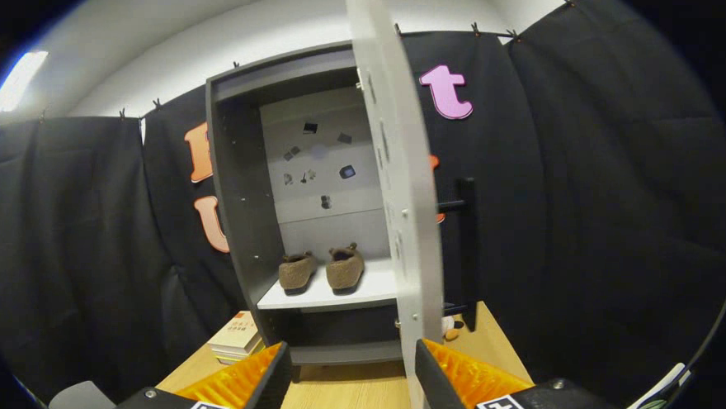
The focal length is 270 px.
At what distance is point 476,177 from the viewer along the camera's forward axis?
0.93m

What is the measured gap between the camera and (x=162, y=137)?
3.448ft

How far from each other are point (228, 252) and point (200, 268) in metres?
0.20

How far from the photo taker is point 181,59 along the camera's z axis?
1.08 meters

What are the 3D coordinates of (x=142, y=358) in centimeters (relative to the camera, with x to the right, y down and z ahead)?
(-106.6, 80.3, 74.7)

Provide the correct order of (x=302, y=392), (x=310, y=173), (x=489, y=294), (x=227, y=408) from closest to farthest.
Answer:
1. (x=227, y=408)
2. (x=302, y=392)
3. (x=310, y=173)
4. (x=489, y=294)

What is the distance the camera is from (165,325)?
0.92 m

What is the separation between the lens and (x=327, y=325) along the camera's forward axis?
72.6 centimetres

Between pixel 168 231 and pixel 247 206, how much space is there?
0.80 meters

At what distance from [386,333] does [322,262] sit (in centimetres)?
31.5

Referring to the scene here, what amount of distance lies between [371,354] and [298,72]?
0.75 metres

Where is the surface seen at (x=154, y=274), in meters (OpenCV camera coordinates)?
(-1.005, 0.354, 0.976)

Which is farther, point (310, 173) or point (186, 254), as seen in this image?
point (186, 254)

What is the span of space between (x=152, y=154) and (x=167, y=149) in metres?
0.12

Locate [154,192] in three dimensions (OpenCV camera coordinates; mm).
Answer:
(-1030, -107, 1056)

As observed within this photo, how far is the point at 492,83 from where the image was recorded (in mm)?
890

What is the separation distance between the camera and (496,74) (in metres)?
0.89

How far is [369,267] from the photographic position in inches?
28.33

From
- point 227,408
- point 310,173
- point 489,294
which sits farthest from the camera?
point 489,294

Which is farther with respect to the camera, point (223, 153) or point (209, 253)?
point (209, 253)

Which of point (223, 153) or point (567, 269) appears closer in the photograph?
point (223, 153)

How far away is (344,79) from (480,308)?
37.75 inches

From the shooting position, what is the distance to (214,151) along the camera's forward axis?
505 mm
